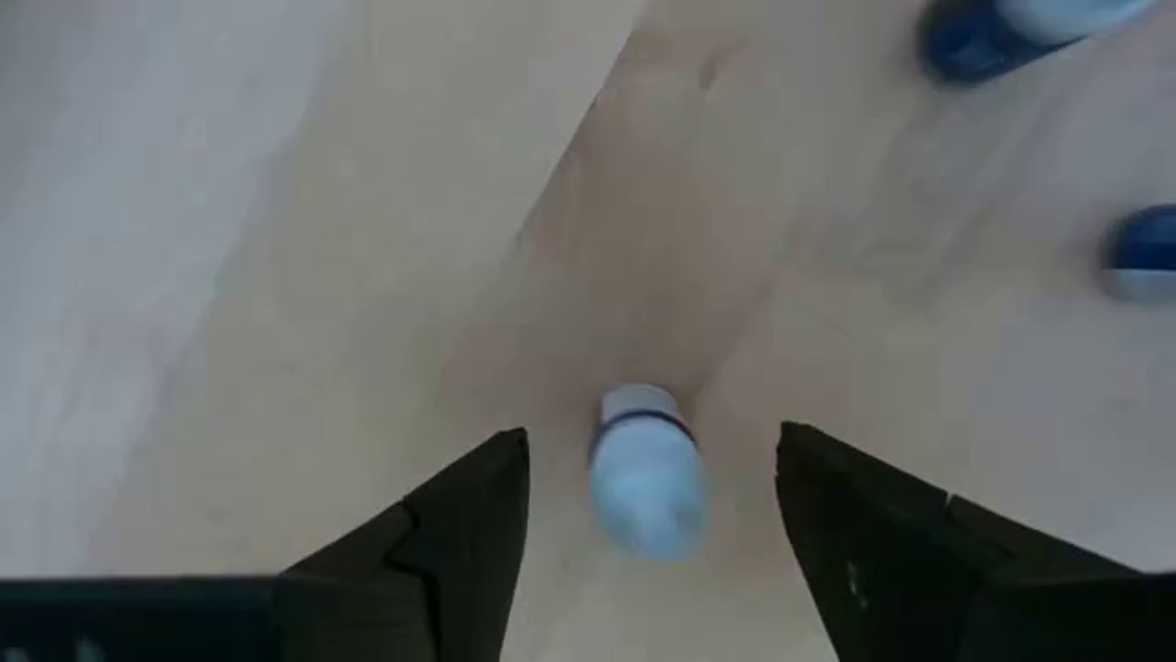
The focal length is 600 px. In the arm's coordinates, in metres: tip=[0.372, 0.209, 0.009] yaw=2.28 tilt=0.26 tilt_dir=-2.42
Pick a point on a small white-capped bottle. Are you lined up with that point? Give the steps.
Small white-capped bottle: at (642, 467)
Where the gripper would land: (647, 441)
Error right in the picture ≈ -0.003 m
Error up in the picture ≈ 0.003 m
Picture right, in the arm's axes = (cos(yaw), sin(yaw)) = (cos(2.28), sin(2.28)) = (-0.651, 0.759)
Picture up, in the arm's axes = (-sin(yaw), cos(yaw)) = (-0.759, -0.651)
Move = error right × picture right + error up × picture up = -0.003 × (-0.651, 0.759) + 0.003 × (-0.759, -0.651) = (0.000, -0.004) m
Goal = tip + move = (0.372, 0.209) + (0.000, -0.004) = (0.372, 0.205) m
Length of the move = √(0.000² + (-0.004)²) = 0.004 m
Lined up (within 0.02 m)? 0.004 < 0.02, so yes
